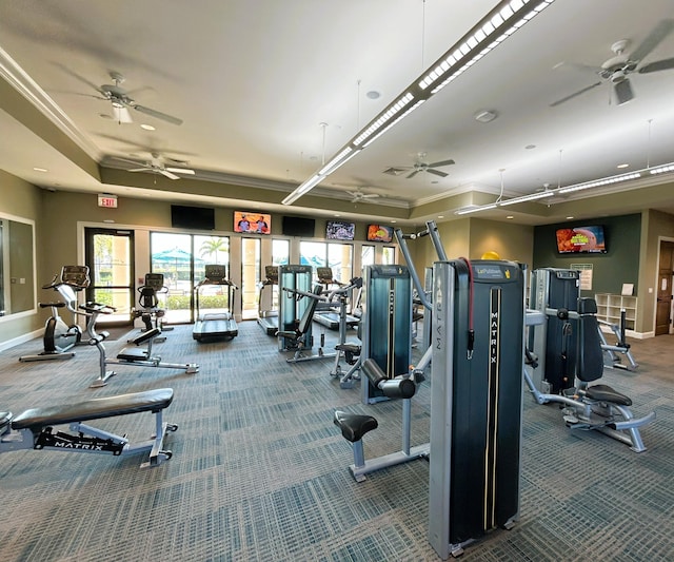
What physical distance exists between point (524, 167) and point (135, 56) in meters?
6.70

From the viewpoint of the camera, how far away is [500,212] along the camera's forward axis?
8000 mm

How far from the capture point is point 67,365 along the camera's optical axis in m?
4.47

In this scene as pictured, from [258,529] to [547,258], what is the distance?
1059 centimetres

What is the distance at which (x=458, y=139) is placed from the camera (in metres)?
4.80

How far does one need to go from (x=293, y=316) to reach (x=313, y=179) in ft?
8.74

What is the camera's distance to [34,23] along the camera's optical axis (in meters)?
2.60

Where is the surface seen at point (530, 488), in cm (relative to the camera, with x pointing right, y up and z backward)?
(137, -147, -209)

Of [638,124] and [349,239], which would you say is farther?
[349,239]

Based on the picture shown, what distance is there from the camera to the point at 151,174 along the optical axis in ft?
21.1

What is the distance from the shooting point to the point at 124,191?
667 cm

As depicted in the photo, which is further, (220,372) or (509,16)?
(220,372)

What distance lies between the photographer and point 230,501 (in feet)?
6.37

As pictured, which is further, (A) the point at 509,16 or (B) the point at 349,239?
(B) the point at 349,239

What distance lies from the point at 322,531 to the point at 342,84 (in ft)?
13.5

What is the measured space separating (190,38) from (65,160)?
11.8 feet

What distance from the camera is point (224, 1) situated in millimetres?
2389

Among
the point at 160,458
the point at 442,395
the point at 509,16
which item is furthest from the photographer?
the point at 160,458

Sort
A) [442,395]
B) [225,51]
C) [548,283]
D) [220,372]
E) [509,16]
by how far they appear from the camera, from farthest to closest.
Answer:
[220,372] > [548,283] > [225,51] > [509,16] > [442,395]

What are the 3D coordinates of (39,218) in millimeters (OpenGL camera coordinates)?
(-6392, 1335, -6332)

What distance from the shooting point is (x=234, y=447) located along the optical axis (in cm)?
252

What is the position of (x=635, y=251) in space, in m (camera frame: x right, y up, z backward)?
(7.29, 0.72, -7.20)

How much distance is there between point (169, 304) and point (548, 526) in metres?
8.69
